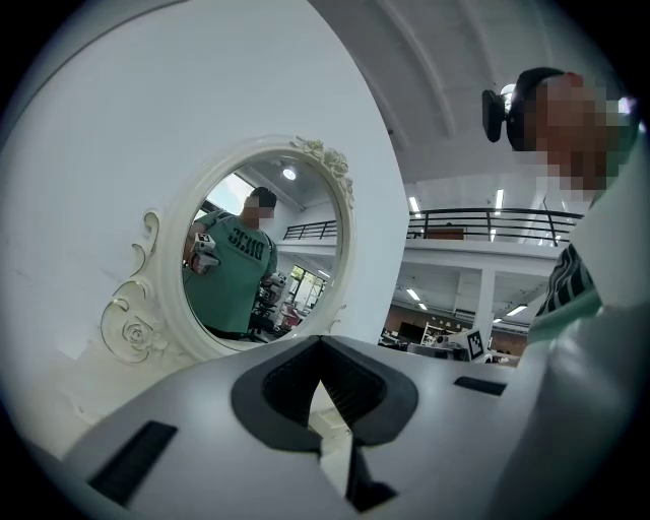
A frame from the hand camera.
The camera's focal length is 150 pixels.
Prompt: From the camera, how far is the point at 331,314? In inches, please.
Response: Depth: 20.4in.

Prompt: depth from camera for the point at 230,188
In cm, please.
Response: The point at 230,188 sits about 29.4cm away.

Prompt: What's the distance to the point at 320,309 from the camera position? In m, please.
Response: Its depth is about 0.512m.

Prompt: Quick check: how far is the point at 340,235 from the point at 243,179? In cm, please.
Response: They're about 36.0cm apart.

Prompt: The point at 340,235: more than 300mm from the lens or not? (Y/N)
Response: Y

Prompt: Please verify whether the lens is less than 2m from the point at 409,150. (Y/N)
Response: N

